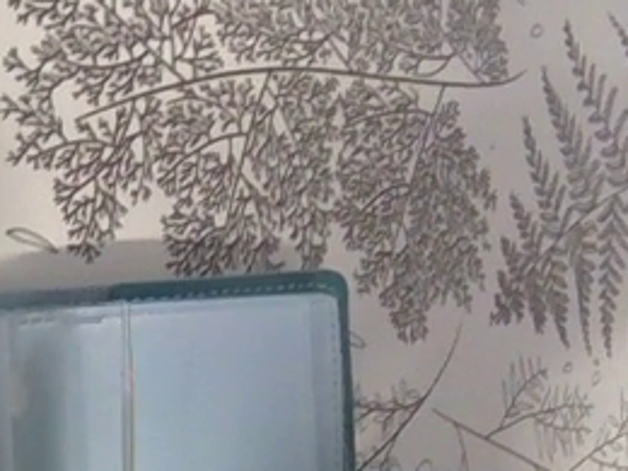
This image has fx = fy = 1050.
depth diff the spot at pixel 460,281 - the spot at pixel 117,346 ... 0.097 meters
depth offset the spot at pixel 462,293 relative to the spot at pixel 269,199 ... 0.052 meters
the spot at pixel 438,216 to the spot at pixel 460,281 straight line ... 0.017 meters
